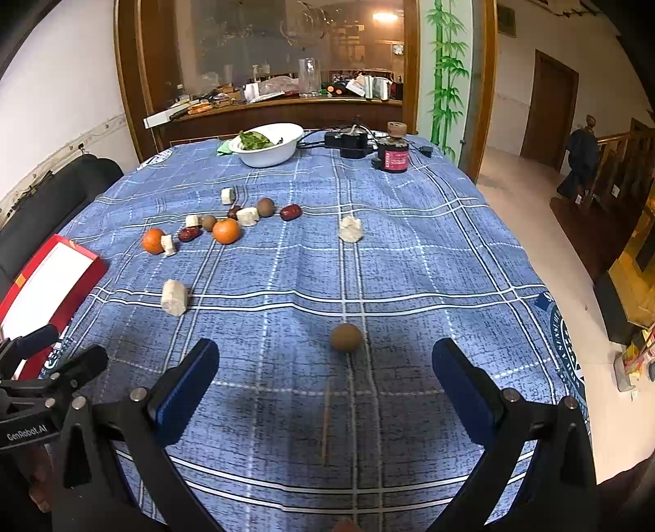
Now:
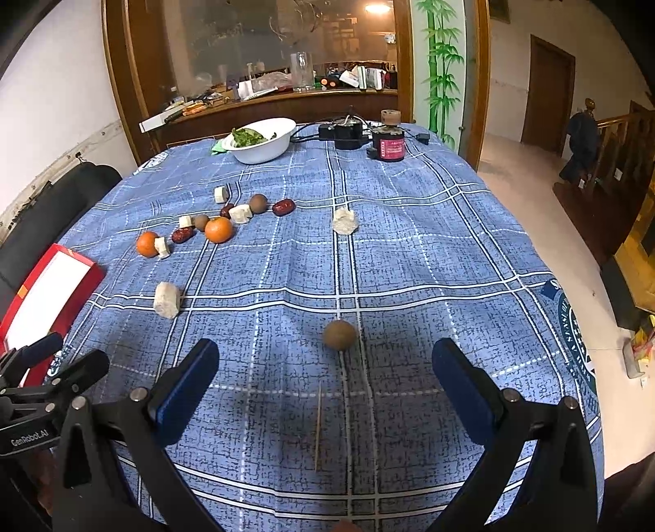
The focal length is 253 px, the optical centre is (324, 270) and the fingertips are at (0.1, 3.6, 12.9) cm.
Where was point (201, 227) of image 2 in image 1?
[209, 227]
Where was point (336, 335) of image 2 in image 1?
[342, 337]
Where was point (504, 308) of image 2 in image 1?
[499, 317]
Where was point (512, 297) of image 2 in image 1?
[507, 307]
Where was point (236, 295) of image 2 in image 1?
[244, 296]
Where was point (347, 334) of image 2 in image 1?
[353, 336]
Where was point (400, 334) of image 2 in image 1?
[402, 338]
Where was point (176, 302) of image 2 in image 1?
[184, 300]
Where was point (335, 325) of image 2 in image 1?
[342, 328]
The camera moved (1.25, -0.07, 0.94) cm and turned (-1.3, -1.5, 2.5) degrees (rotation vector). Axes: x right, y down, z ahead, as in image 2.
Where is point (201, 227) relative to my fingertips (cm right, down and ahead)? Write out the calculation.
In image 1: (209, 227)
Lens distortion: too large to triangulate
Depth by eye: about 28.5 cm
Right of the camera: about -15.3 cm
Down from the camera: about -5.3 cm
From the fingertips = (right, down, depth) - fingertips = (-15.3, -5.3, 28.5) - (0.1, 3.6, 12.9) = (-15.4, -8.9, 15.6) cm
If I closed now, would that point be between the fingertips? no
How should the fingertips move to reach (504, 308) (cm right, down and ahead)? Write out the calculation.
In image 1: (499, 317)
Lens distortion: too large to triangulate
Depth by eye: about 16.4 cm
Right of the camera: about 14.4 cm
Down from the camera: about 3.1 cm
From the fingertips = (right, down, depth) - fingertips = (14.4, 3.1, 16.4) - (0.1, 3.6, 12.9) = (14.3, -0.5, 3.5) cm
If I closed now, would that point be between the fingertips? no
